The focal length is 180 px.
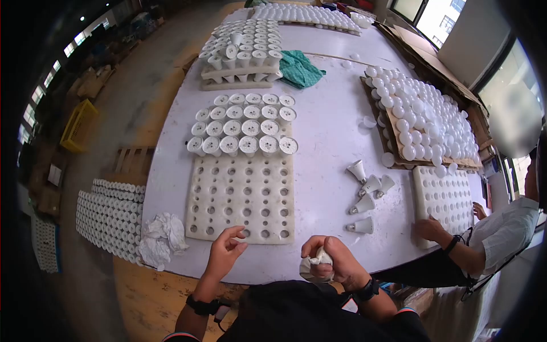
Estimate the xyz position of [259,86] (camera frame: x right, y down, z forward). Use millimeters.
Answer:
(-113, -401, 761)

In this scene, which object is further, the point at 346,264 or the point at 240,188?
the point at 240,188

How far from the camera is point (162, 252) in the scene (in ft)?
1.472

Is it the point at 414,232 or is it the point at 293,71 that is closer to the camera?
the point at 414,232

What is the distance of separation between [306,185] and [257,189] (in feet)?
0.580

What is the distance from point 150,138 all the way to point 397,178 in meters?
1.997

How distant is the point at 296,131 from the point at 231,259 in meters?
0.538

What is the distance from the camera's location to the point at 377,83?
2.381 feet

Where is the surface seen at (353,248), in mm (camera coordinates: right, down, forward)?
(254, 284, 557)

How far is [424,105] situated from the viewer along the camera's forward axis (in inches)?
25.28

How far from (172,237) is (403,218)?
2.926 ft

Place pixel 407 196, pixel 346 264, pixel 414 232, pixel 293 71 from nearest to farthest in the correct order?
pixel 346 264 < pixel 414 232 < pixel 407 196 < pixel 293 71

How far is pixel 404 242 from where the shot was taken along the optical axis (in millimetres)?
556

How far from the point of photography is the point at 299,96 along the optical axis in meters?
0.788

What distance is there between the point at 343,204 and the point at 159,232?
669 millimetres

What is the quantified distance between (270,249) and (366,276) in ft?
1.096

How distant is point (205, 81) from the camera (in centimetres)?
74.2

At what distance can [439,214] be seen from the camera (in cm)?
53.5

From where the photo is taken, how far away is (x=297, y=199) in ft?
1.984

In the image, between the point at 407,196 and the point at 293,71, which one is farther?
the point at 293,71

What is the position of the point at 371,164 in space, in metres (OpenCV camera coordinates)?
(0.382, -0.029, 0.691)

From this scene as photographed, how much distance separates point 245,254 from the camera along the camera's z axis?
20.14 inches

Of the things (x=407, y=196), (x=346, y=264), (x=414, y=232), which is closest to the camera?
(x=346, y=264)
